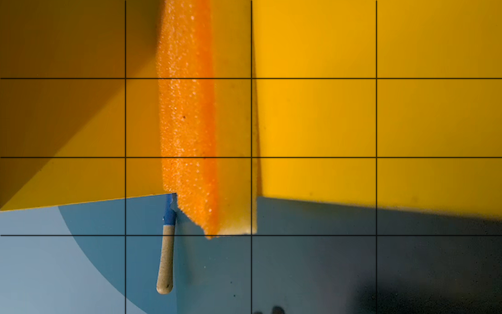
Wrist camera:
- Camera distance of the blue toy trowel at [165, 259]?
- About 18.0 in
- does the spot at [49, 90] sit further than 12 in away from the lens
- No
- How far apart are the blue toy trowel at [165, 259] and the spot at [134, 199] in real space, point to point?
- About 6.8 in
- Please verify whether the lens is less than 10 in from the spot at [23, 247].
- No
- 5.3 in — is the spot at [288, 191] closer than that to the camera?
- Yes
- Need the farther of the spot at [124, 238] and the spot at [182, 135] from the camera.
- The spot at [124, 238]
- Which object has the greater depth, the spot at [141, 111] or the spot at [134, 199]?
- The spot at [134, 199]
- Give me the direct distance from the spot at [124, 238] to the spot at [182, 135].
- About 20.6 in
